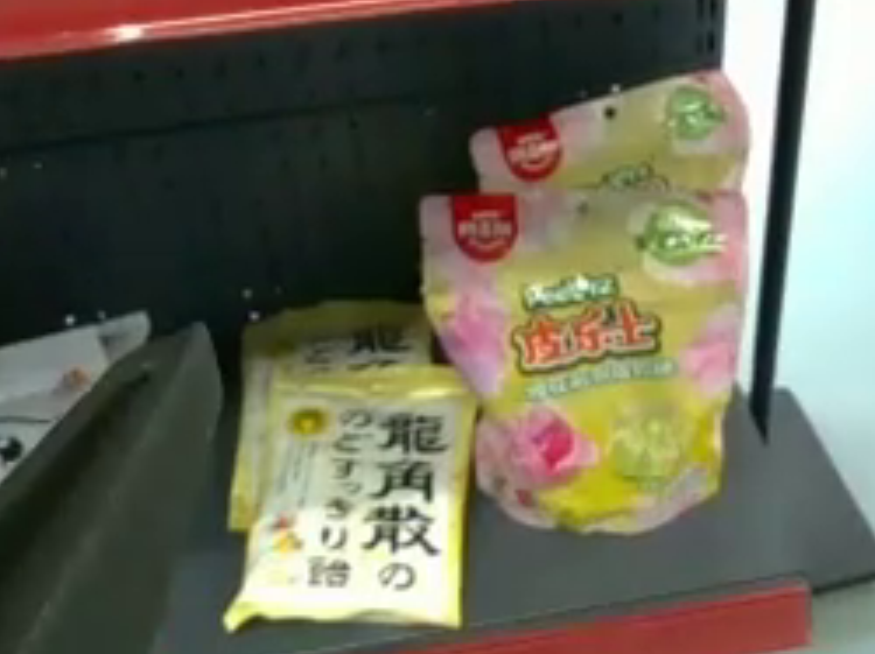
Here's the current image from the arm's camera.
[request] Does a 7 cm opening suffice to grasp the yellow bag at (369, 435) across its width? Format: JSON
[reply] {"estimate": false}
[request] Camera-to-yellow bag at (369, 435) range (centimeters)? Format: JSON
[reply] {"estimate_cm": 72.0}
